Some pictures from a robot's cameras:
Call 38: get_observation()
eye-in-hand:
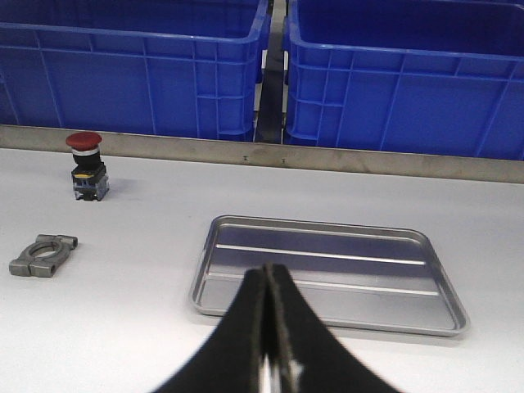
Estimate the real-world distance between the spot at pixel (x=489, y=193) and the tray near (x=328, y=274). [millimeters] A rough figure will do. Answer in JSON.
{"estimate_mm": 297}
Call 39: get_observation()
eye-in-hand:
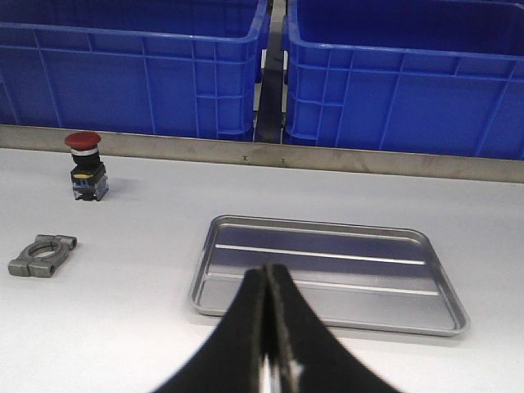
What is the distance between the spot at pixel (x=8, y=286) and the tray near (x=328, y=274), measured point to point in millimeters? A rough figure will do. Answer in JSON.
{"estimate_mm": 282}
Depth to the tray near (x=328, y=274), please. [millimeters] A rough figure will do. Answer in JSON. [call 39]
{"estimate_mm": 381}
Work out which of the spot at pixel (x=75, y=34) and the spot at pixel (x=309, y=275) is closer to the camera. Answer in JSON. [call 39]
{"estimate": "spot at pixel (x=309, y=275)"}
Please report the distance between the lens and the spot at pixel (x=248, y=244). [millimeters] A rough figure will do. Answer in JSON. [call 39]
{"estimate_mm": 414}
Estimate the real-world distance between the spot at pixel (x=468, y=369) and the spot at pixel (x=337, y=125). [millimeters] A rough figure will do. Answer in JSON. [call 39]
{"estimate_mm": 330}
